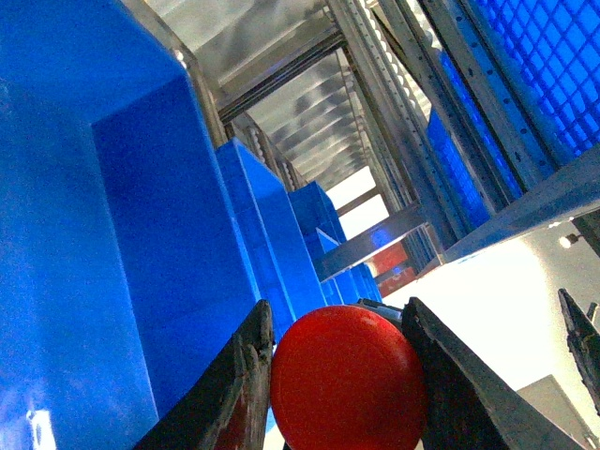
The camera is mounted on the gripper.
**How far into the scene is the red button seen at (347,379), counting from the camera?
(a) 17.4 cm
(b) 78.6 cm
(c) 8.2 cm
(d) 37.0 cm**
(c)

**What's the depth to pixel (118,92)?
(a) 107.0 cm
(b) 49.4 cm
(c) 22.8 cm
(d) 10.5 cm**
(b)

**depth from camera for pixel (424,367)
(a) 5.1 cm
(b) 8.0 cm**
(b)

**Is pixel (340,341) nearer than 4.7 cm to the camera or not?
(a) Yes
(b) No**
(b)

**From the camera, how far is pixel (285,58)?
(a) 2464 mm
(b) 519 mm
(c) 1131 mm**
(c)

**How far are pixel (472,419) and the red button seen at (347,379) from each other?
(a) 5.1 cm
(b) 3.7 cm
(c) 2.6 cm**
(c)

